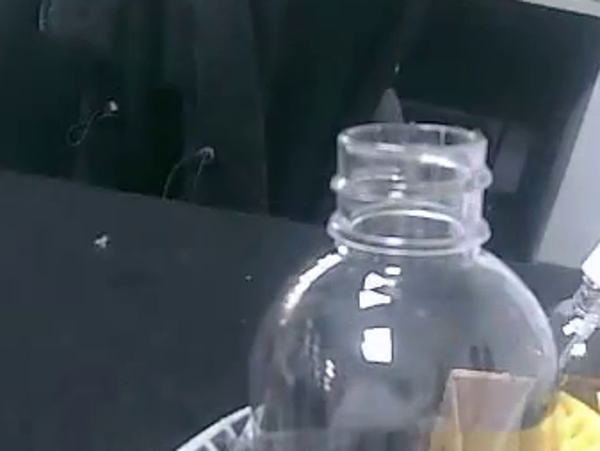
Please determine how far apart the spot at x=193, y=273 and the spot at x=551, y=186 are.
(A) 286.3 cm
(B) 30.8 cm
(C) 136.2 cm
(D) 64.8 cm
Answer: (C)
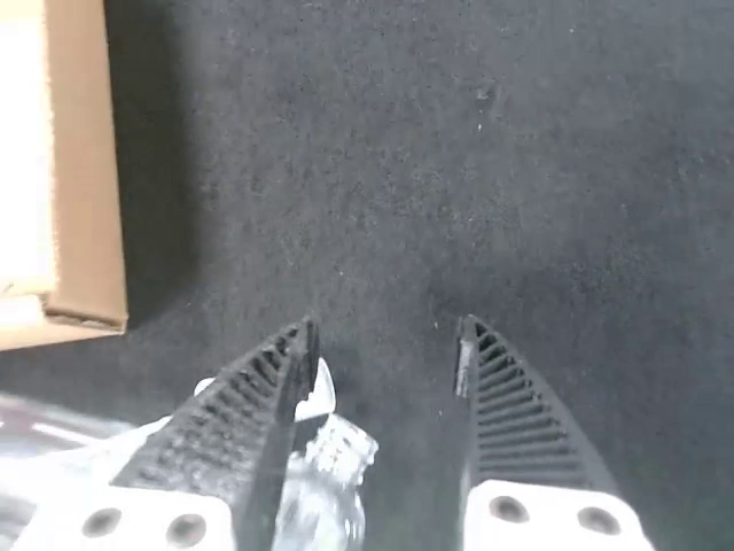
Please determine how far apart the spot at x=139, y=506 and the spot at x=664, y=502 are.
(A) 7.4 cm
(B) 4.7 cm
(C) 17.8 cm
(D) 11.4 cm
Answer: (C)
